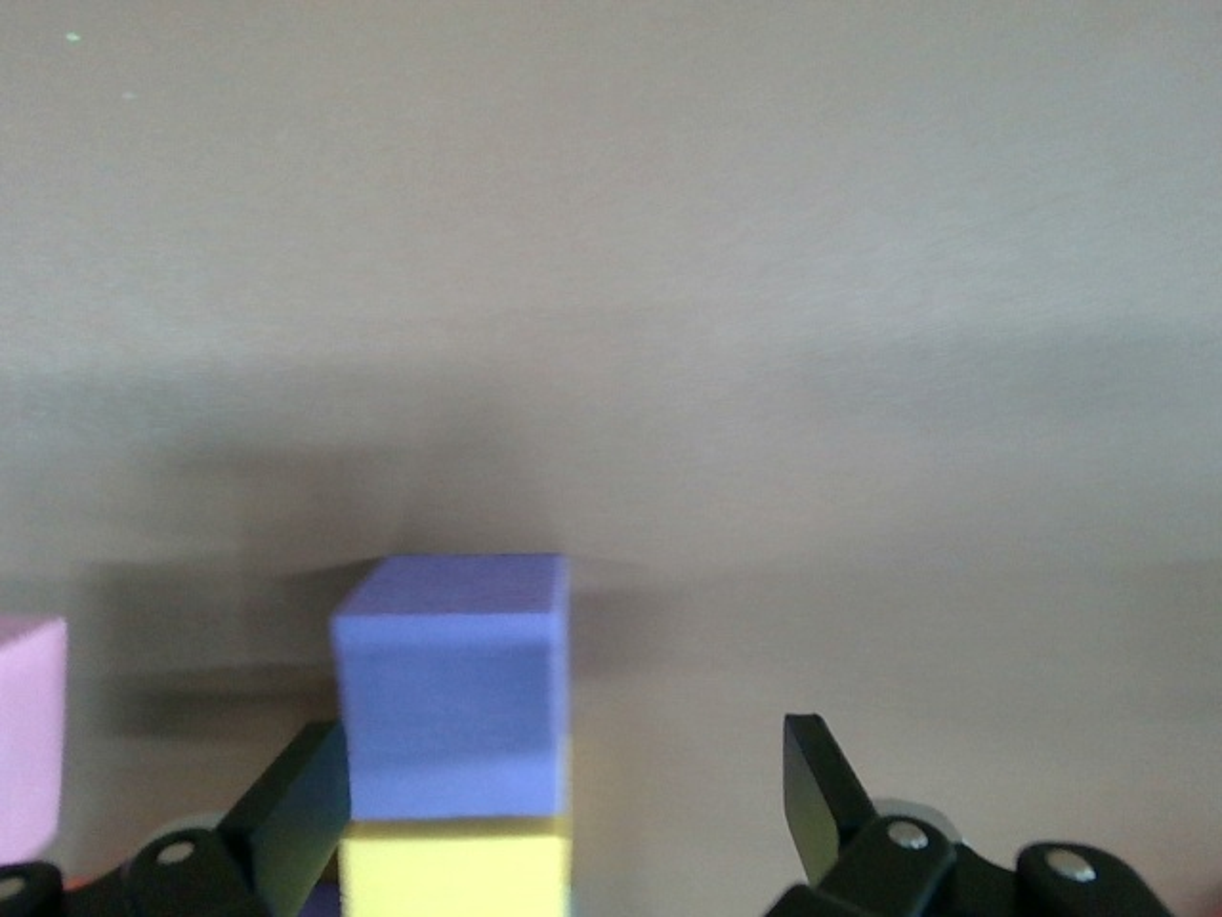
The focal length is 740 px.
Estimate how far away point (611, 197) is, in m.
0.240
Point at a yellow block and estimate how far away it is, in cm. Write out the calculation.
Position in the image: (464, 868)
Edges: (340, 867), (568, 867)
Size in the image = 568 - 340 = 228 px
Real size: about 6.2 cm
Depth = focal length * real size / size in the image = 740 * 6.2 / 228 = 20.1 cm
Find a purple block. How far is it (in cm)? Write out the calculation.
Position in the image: (451, 640)
Edges: (341, 689), (566, 685)
Size in the image = sqrt((566 - 341)^2 + (689 - 685)^2) = 225 px
Real size: about 6.0 cm
Depth = focal length * real size / size in the image = 740 * 6.0 / 225 = 19.7 cm
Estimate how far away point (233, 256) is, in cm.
23.7
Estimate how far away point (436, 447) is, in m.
0.249
